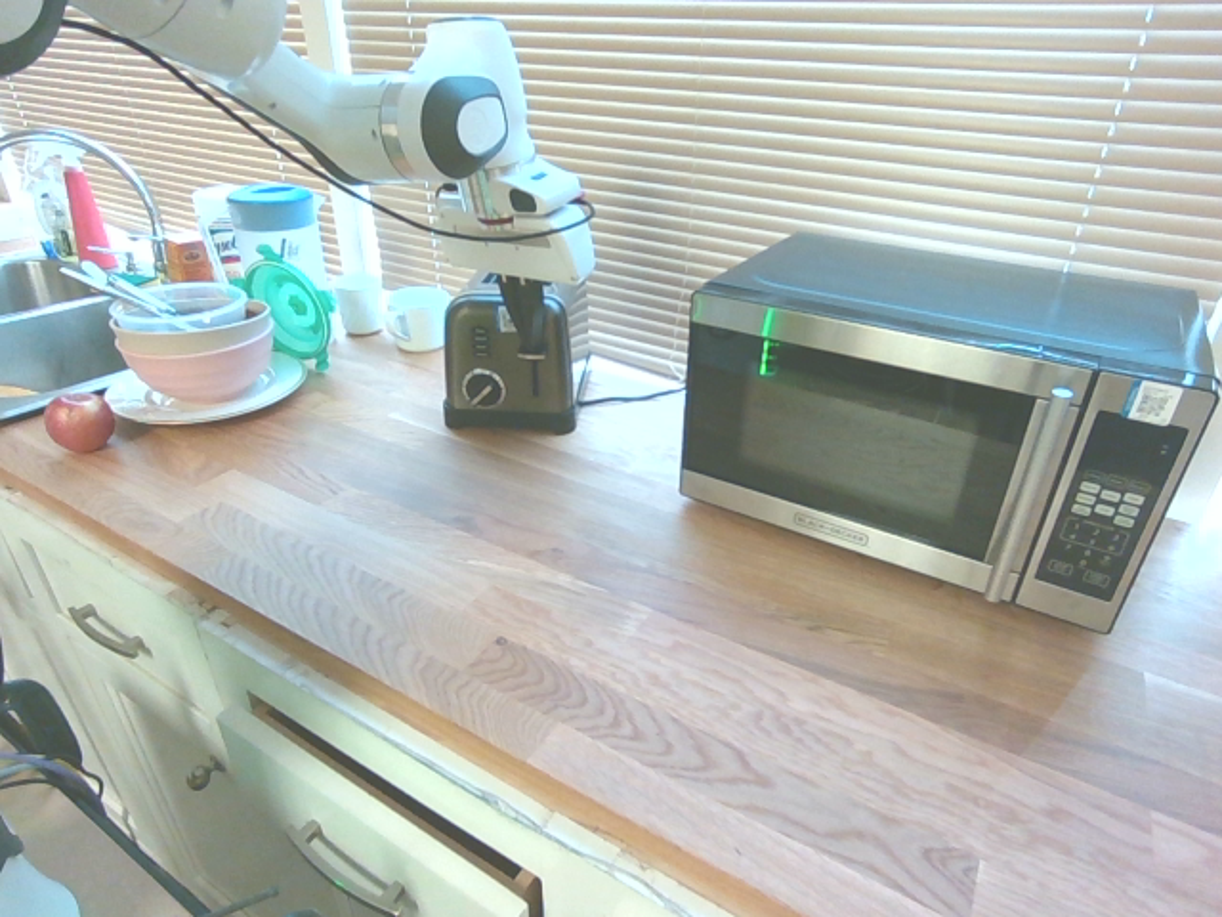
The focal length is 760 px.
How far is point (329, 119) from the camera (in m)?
0.678
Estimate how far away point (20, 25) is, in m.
0.335
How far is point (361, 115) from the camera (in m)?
0.665
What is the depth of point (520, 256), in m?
0.815
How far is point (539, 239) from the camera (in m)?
0.789
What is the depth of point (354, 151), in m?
0.685
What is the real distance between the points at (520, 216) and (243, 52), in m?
0.316
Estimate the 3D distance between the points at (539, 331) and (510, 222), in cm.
13.9
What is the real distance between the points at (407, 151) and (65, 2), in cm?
31.8
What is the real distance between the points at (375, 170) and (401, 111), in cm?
7.3
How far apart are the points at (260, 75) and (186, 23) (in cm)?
15.6
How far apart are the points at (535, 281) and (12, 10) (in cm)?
54.0
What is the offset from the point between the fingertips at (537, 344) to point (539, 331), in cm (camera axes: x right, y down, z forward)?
0.4, -1.3, -2.1
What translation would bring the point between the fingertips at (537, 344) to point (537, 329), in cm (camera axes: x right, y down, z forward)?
0.3, -1.4, -2.6
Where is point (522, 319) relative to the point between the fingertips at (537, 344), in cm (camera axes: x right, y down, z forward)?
-1.5, -2.5, -2.7
